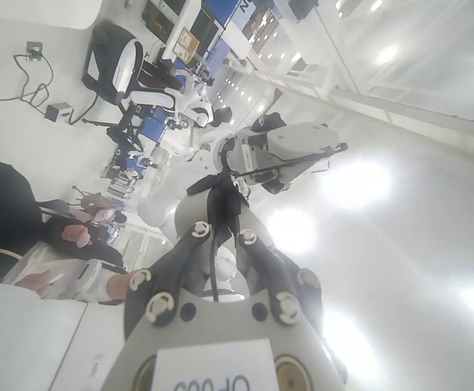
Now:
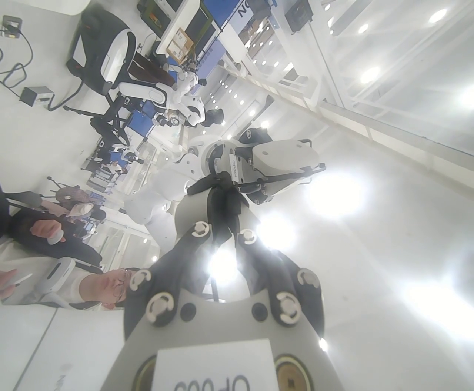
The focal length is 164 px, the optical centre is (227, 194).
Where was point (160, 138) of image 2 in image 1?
[172, 142]
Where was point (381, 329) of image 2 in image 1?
[414, 328]
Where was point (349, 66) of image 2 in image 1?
[362, 48]
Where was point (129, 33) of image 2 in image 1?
[136, 43]
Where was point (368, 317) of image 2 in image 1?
[399, 314]
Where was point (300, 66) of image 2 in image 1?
[309, 55]
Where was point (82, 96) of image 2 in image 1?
[97, 108]
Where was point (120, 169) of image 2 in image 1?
[136, 175]
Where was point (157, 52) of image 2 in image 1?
[163, 57]
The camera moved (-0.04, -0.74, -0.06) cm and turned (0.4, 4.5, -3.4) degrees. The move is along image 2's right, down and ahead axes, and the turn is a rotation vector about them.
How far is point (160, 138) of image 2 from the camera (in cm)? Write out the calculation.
Same point in image 1: (172, 142)
Lens distortion: small
Corrected for the turn = (172, 142) rotated by (-0.4, -4.5, 3.4) degrees = (161, 138)
Disparity in x = 161 - 160 = 1 px, too small to triangulate
Depth ~ 630.2 cm
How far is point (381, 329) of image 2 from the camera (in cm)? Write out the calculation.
Same point in image 1: (414, 328)
Lens distortion: small
Corrected for the turn = (414, 328) rotated by (-0.4, -4.5, 3.4) degrees = (380, 329)
Disparity in x = 380 - 381 = -1 px, too small to triangulate
Depth ~ 306.5 cm
